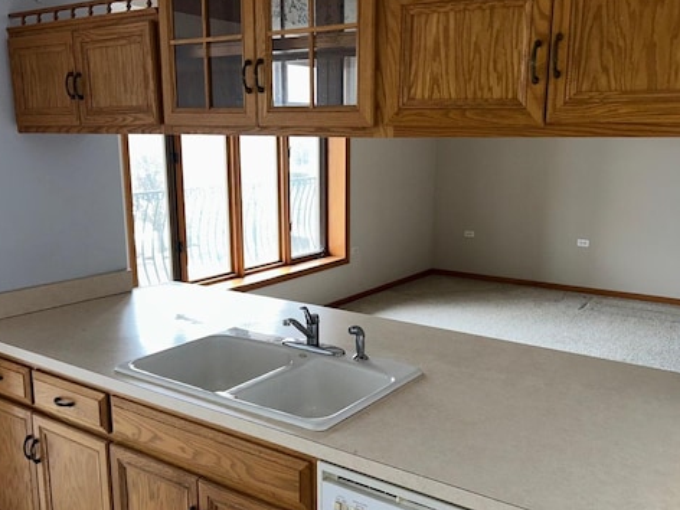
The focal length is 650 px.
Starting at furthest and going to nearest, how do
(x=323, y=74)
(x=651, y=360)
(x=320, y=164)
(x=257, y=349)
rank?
(x=320, y=164) → (x=651, y=360) → (x=257, y=349) → (x=323, y=74)

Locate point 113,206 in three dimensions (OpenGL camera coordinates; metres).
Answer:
(-1.04, 0.22, -3.00)

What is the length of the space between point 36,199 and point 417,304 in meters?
4.45

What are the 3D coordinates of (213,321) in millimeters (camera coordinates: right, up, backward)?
(-489, -261, -2513)

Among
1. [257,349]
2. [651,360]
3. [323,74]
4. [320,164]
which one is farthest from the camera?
[320,164]

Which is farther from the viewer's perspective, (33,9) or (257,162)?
(257,162)

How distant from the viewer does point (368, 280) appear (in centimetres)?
690

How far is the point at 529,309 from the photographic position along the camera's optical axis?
644 centimetres

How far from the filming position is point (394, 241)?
23.9 ft

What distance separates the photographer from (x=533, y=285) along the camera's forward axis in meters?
7.43

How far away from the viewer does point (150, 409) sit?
6.23ft

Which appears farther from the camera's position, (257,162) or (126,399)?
(257,162)

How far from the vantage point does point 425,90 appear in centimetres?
164

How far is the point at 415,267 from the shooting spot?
307 inches

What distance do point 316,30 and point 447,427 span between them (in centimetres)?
112

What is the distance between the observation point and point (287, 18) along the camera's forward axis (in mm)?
1871

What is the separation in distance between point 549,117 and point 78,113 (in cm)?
171

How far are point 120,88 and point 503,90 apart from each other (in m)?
1.36

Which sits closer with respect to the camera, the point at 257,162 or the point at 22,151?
the point at 22,151

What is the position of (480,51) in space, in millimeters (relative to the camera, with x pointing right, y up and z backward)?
(331, 479, -1541)

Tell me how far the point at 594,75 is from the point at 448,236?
6633 mm

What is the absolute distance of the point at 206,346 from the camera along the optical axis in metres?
2.29

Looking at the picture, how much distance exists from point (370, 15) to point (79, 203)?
1745mm
